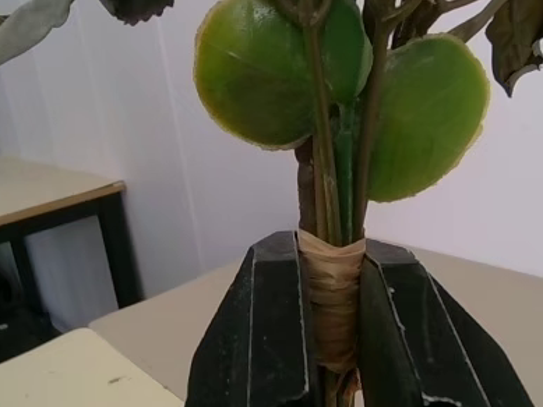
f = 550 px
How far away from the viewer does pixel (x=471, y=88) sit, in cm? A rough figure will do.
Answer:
About 9 cm from the camera.
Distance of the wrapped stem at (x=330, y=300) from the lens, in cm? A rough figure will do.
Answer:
I'd estimate 9 cm.
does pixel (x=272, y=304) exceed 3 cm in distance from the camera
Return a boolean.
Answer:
true
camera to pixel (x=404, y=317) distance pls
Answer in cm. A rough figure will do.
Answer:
Estimated at 7 cm.
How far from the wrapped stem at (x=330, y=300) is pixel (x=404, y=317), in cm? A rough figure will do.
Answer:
About 2 cm, straight-line.
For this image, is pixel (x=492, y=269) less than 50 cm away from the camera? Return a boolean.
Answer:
false
